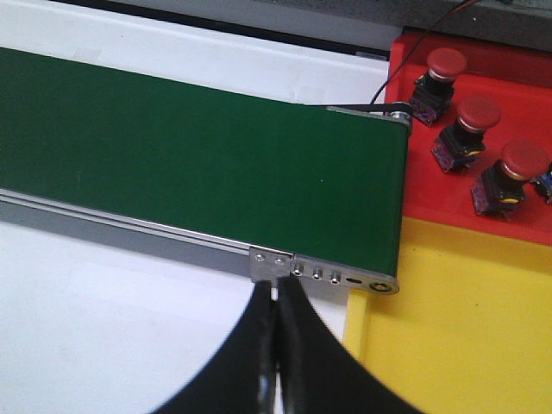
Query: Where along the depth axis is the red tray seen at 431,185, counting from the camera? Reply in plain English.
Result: From the lens, the red tray seen at 431,185 is about 433 mm away.
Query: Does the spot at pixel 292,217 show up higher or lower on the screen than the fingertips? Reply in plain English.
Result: The spot at pixel 292,217 is higher in the photo.
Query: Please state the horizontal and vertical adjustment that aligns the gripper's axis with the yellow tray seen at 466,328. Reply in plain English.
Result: The sideways and vertical offset from the gripper's axis to the yellow tray seen at 466,328 is 157 mm to the right and 157 mm down.
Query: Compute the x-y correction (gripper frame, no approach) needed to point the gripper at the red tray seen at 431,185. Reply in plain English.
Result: The alignment correction needed for the red tray seen at 431,185 in the gripper's frame is 156 mm to the right and 69 mm down.
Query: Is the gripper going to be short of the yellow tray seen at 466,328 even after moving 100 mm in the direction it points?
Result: yes
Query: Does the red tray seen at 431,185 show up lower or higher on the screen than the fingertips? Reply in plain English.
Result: The red tray seen at 431,185 is higher in the photo.
